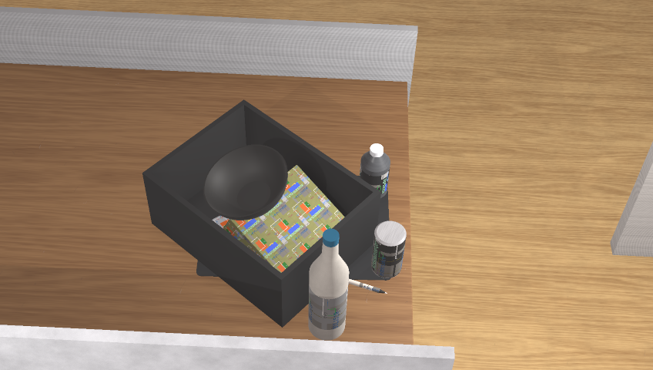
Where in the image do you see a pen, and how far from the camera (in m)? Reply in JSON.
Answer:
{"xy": [366, 286], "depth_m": 1.968}

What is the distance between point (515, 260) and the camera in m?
2.86

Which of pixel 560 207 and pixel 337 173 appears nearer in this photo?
pixel 337 173

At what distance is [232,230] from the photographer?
195.9cm

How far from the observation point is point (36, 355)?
4.575 feet

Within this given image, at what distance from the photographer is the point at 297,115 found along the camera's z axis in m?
2.31

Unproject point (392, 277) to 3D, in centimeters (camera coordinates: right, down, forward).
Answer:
(14.1, 19.7, 199.0)

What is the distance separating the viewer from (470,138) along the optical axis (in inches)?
125.69

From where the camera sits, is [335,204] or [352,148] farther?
[352,148]

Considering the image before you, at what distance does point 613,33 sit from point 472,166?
0.93 metres

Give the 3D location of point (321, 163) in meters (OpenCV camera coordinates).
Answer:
(-0.011, -0.046, 2.003)

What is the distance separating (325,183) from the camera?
6.694 ft

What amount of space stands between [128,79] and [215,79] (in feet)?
0.73

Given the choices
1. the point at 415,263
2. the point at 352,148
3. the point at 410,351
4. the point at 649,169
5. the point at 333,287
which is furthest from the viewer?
the point at 415,263

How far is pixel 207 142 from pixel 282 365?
2.571ft

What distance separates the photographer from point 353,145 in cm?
224.7

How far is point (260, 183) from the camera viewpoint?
1.98 m

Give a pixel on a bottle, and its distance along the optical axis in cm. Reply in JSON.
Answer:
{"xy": [376, 168], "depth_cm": 206.2}

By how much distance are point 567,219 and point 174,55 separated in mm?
1377
